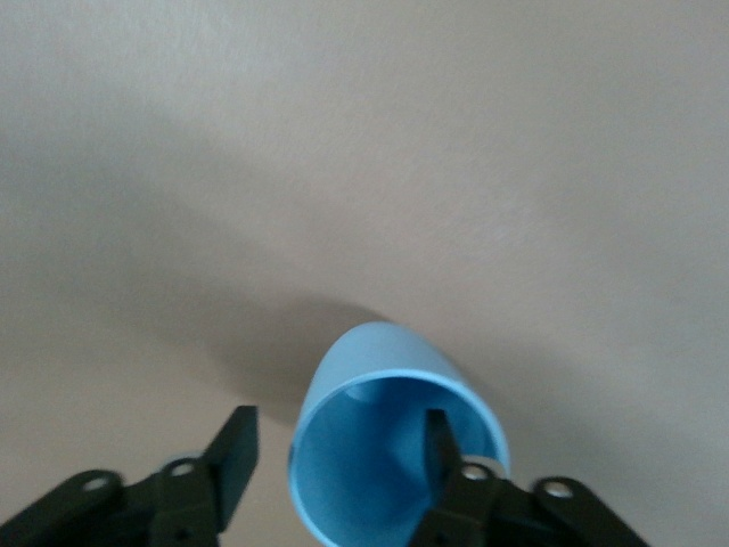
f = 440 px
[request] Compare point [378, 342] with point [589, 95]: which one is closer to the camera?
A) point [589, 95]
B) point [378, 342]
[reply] B
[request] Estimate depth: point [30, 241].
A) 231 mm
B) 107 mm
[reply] A
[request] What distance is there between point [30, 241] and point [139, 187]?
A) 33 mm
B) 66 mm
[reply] B
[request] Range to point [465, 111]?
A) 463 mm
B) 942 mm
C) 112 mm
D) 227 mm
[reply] D
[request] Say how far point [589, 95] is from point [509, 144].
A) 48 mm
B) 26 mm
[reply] A
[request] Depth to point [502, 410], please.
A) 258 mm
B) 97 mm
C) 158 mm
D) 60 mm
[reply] A
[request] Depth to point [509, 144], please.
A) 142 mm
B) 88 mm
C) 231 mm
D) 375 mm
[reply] C
